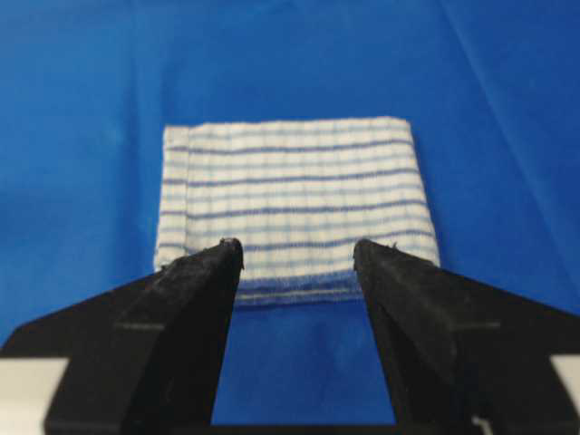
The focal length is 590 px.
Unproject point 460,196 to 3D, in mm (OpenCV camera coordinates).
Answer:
(121, -23, 409)

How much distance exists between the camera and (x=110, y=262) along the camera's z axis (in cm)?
38.2

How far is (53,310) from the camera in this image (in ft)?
1.20

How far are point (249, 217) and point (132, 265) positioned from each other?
0.08m

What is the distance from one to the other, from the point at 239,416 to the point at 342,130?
21.8 centimetres

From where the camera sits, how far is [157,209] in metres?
0.40

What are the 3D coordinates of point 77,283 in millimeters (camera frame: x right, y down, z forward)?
(-135, 35, 374)

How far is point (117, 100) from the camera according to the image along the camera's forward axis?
0.47 m

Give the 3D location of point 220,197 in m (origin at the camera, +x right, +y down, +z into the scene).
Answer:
(-0.046, -0.022, 0.404)

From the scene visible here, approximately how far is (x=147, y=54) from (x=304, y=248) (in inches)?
9.37

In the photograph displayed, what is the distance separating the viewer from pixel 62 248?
0.39 meters

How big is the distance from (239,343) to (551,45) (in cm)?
36.9

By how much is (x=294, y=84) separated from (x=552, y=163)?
205 millimetres

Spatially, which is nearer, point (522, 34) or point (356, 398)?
point (356, 398)

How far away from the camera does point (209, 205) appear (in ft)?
1.31

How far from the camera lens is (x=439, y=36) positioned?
0.50 meters

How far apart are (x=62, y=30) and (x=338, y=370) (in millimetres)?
392

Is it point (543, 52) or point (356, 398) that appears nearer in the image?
point (356, 398)

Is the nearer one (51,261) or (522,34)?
(51,261)

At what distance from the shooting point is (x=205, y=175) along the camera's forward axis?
41.5 cm

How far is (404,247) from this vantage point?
374 millimetres
